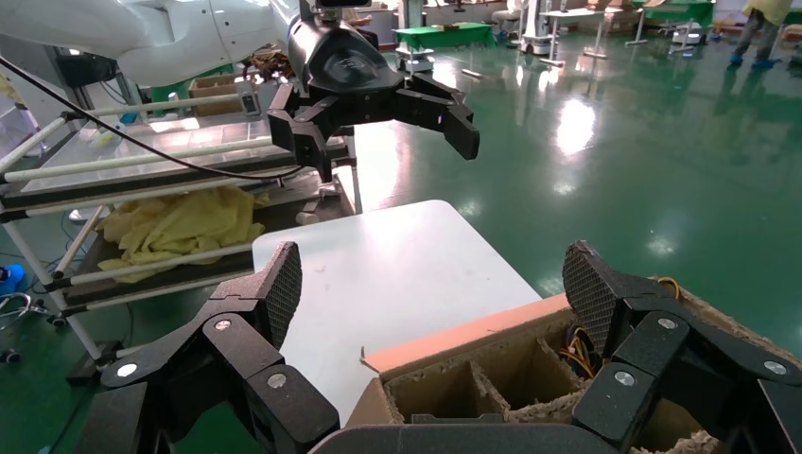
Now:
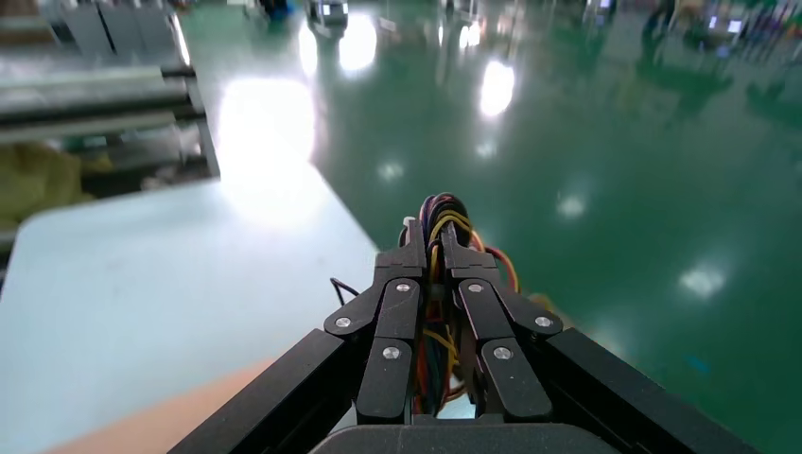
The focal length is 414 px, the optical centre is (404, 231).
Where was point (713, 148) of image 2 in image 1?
out of view
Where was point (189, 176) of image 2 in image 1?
[328, 208]
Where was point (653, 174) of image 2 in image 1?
[751, 209]
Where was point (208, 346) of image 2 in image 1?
[398, 327]
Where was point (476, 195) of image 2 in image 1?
[565, 231]
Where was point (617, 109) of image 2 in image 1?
[708, 144]
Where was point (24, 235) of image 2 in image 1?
[254, 247]
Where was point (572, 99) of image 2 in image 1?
[659, 136]
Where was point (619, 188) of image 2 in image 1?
[714, 223]
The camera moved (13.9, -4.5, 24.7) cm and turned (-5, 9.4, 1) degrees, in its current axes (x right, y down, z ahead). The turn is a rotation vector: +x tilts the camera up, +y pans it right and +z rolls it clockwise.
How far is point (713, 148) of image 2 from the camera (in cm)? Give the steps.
Match in image 1: out of view, so can't triangulate
Depth by eye ≈ 293.8 cm
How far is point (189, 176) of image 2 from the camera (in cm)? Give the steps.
Match in image 1: (328, 208)
Lens distortion: small
Corrected for the turn = (328, 208) rotated by (5, -9.4, -1) degrees = (253, 172)
Disparity in x = 253 - 189 = 64 px
Pixels from centre = 253 - 404 = -151 px
Depth = (focal length × move right - pixels from centre × move ahead) / disparity = (414 × 13.9 - (-151) × 24.7) / 64 = (5754.6 - (-3729.7)) / 64 = 9484.3 / 64 = 148.2 cm
